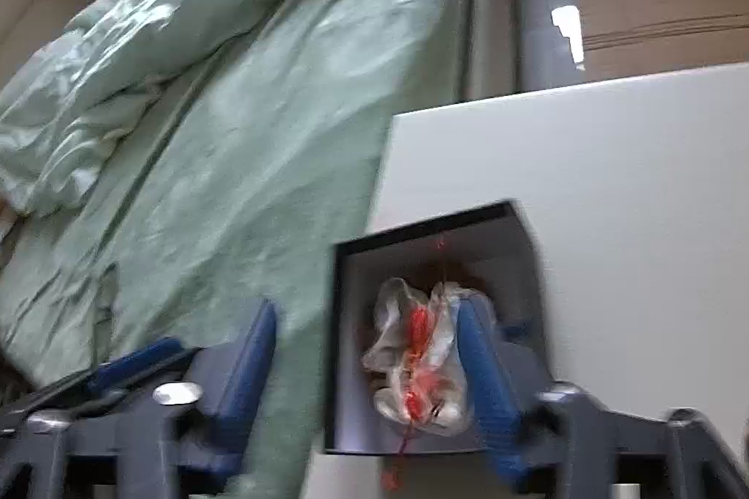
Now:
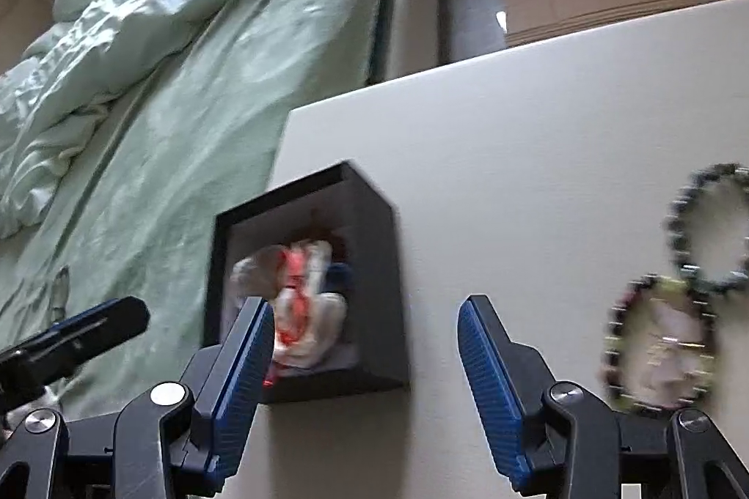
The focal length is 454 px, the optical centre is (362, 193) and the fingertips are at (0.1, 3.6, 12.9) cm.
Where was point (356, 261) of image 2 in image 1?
[514, 318]
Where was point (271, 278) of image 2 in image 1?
[405, 327]
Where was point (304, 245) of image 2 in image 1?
[445, 292]
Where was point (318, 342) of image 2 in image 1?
[462, 413]
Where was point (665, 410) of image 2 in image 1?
out of view
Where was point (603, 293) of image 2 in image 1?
[748, 355]
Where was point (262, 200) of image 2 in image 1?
[396, 232]
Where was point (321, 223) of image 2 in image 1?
[452, 257]
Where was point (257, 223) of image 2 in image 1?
[380, 255]
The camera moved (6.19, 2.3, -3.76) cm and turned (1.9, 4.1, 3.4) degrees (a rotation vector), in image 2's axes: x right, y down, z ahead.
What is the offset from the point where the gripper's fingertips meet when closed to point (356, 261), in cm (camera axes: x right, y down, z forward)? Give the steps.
Match in image 1: (514, 318)
Lens distortion: too large to triangulate
Depth ≈ 20.8 cm
Right of the camera = (x - centre x) * depth / focal length = (356 - 362) * 20.8 / 454 = -0.3 cm
Down from the camera = (y - centre y) * depth / focal length = (261 - 193) * 20.8 / 454 = 3.1 cm
Offset = (right, down, depth) - fingertips = (-0.3, 3.1, 20.8) - (0.1, 3.6, 12.9) = (-0.4, -0.5, 7.9) cm
Between the fingers? no
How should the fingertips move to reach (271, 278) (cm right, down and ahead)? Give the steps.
Match in image 1: (405, 327)
Lens distortion: small
Without the rotation = (405, 327) rotated by (-1.9, -4.1, -3.4) degrees = (381, 341)
Disparity in x = 381 - 271 = 110 px
Pixels from centre = 381 - 362 = 19 px
Depth = (focal length * move right - pixels from centre * move ahead) / disparity = (454 * 6.19 - 19 * (-3.76)) / 110 = (2810.26 - (-71.44)) / 110 = 2881.7 / 110 = 26.2 cm
Right of the camera ≈ -5.4 cm
Down from the camera ≈ 5.1 cm
Offset = (right, down, depth) - fingertips = (-5.4, 5.1, 26.2) - (0.1, 3.6, 12.9) = (-5.5, 1.5, 13.3) cm
Between the fingers? no
